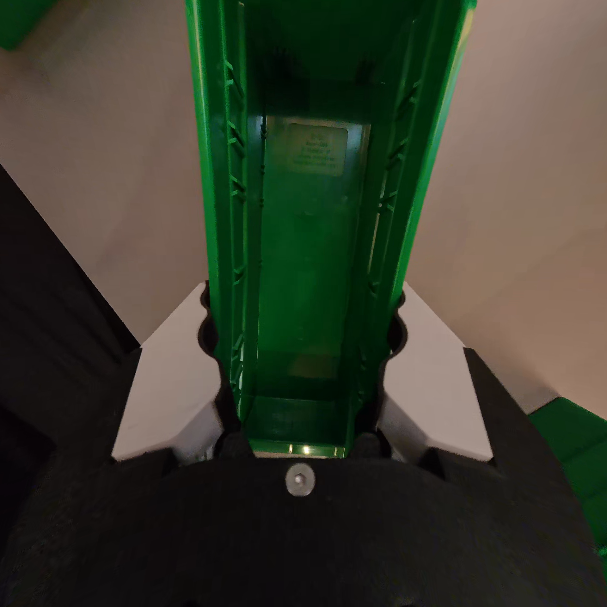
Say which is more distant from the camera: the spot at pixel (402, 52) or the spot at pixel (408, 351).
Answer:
The spot at pixel (402, 52)
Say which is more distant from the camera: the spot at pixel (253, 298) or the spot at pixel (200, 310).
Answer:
The spot at pixel (253, 298)
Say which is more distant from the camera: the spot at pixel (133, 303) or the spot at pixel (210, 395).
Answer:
The spot at pixel (133, 303)
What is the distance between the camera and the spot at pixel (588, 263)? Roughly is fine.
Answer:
~8 in
